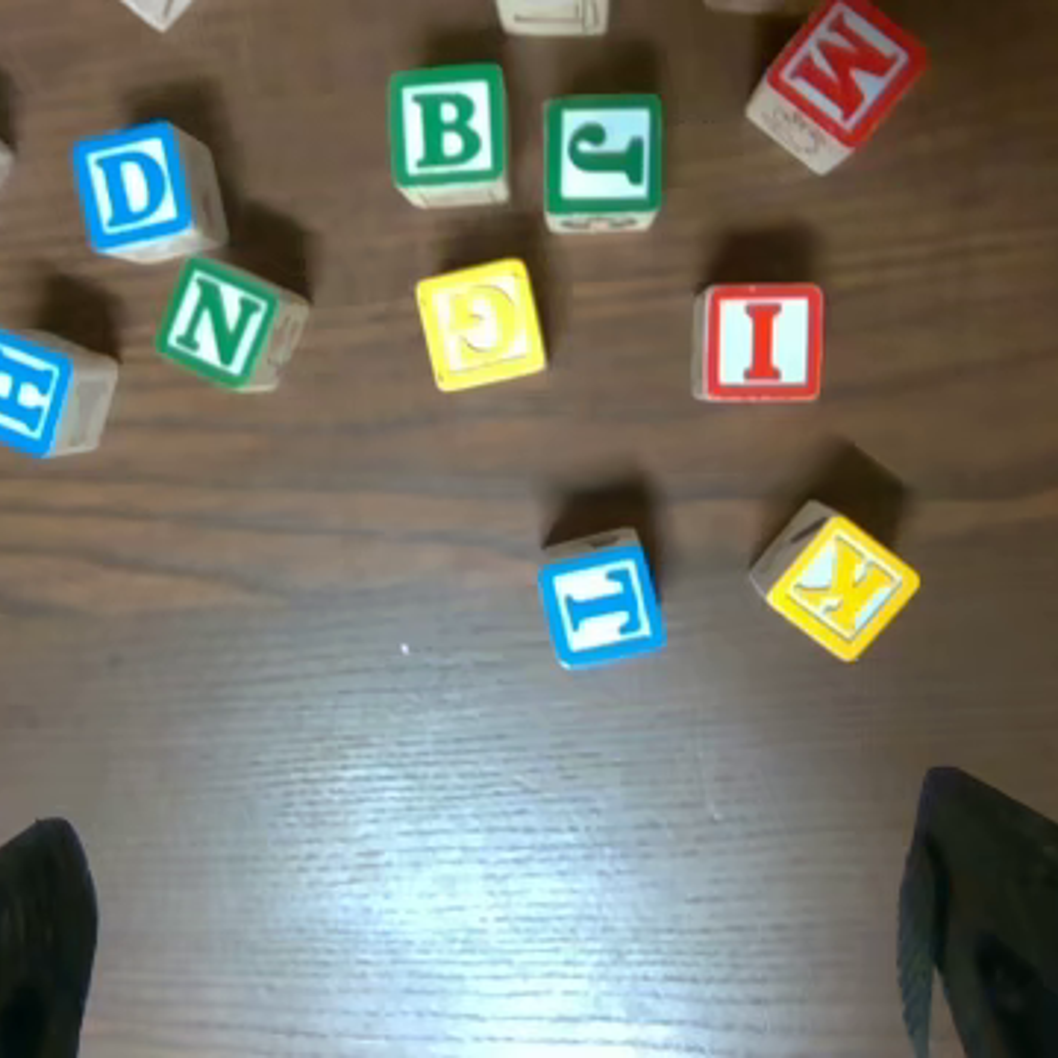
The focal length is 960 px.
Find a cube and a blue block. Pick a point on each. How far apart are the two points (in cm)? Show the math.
Cube: at (836, 583), depth: about 25.8 cm
Blue block: at (592, 586), depth: about 26.5 cm
Gap in the image plane: about 6.5 cm
Depth gap = 26.5 - 25.8 = 0.7 cm
Distance = sqrt(gap in the image plane^2 + depth gap^2) = sqrt(6.5^2 + 0.7^2) = 6.5 cm
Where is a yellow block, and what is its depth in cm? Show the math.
Position in the image: (474, 304)
Edges: (468, 267), (493, 379)
Size in pixels = sqrt((493 - 468)^2 + (379 - 267)^2) = 115 px
Real size: about 3.1 cm
Distance = focal length * real size / size in pixels = 960 * 3.1 / 115 = 25.9 cm
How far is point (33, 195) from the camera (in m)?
0.297
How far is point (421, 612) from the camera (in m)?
0.304
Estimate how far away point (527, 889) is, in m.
0.314
